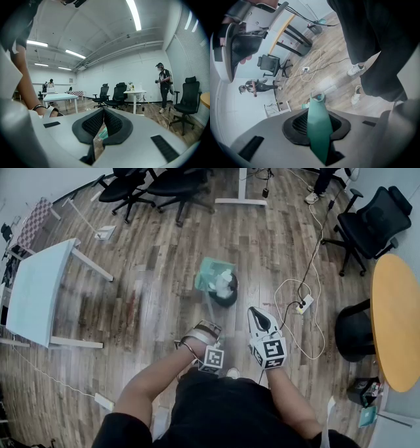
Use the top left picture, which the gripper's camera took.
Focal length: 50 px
> depth check: pixel (120, 79) vs pixel (119, 95), which is farther
Pixel (120, 79).
> Which lies at the greater depth: the white table at (58, 97) or pixel (79, 88)?
Pixel (79, 88).
> Depth estimate for pixel (94, 73), please.
About 390 cm.
> Checking: how far is pixel (120, 102) from my camera right now?
About 139 cm.
